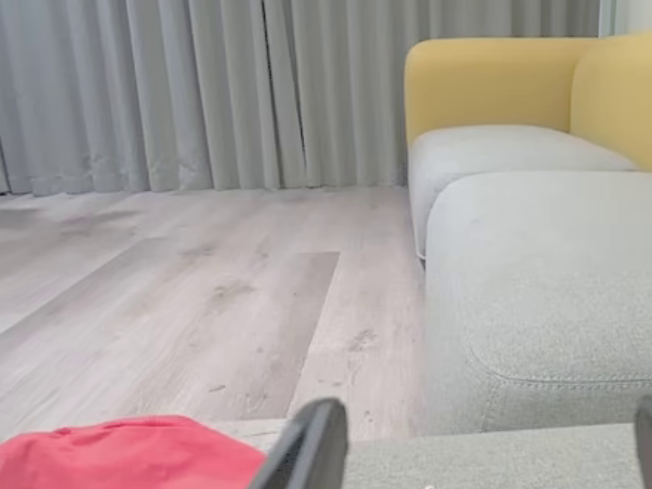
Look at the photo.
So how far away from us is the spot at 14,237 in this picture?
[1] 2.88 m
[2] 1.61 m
[1]
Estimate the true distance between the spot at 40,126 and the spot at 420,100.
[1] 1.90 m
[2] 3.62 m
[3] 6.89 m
[1]
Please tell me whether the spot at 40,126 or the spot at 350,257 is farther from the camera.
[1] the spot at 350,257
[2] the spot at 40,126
[2]
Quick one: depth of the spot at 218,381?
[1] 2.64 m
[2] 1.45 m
[2]
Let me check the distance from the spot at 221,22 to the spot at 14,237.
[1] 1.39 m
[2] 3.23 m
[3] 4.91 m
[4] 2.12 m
[1]
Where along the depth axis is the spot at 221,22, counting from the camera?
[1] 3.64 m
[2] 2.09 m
[1]
